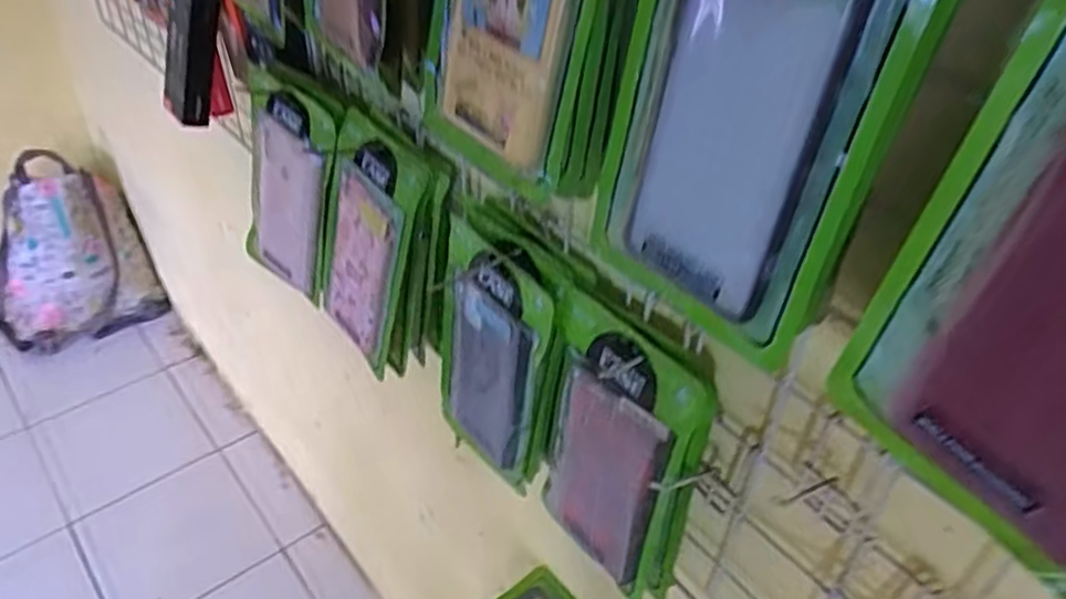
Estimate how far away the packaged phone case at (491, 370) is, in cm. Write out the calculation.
Endpoints: (452, 215), (524, 490)
True size ~ 21.3 cm
Size in pixels = sqrt((524 - 452)**2 + (490 - 215)**2) = 284 px
Focal length ~ 790 px
Depth = focal length * true size / size in pixels = 790 * 21.3 / 284 = 59.2 cm
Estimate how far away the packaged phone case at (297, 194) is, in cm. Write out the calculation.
Endpoints: (301, 92), (277, 276)
True size ~ 16.8 cm
Size in pixels = sqrt((301 - 277)**2 + (276 - 92)**2) = 186 px
Depth = focal length * true size / size in pixels = 790 * 16.8 / 186 = 71.4 cm
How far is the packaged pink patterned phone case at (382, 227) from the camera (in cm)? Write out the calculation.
Endpoints: (403, 140), (375, 376)
True size ~ 19.7 cm
Size in pixels = sqrt((403 - 375)**2 + (376 - 140)**2) = 238 px
Depth = focal length * true size / size in pixels = 790 * 19.7 / 238 = 65.4 cm
